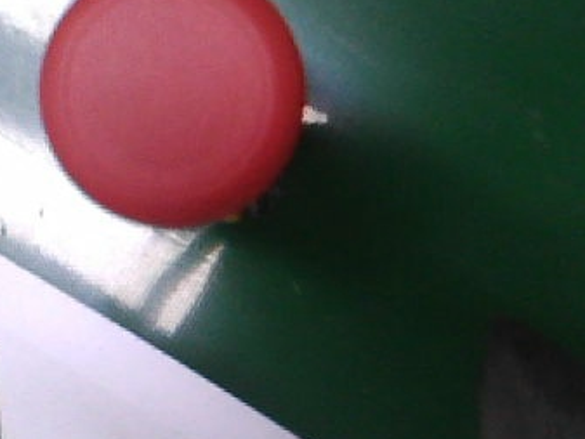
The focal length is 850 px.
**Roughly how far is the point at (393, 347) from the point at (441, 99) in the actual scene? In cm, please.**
Around 5.6 centimetres

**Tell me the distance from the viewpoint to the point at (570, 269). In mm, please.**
Around 193 millimetres

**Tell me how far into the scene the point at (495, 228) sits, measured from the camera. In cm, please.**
Around 19.2 centimetres

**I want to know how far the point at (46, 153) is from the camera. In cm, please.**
Around 19.3 centimetres

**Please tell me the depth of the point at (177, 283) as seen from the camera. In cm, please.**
Around 19.4 centimetres

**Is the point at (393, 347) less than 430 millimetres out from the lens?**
Yes

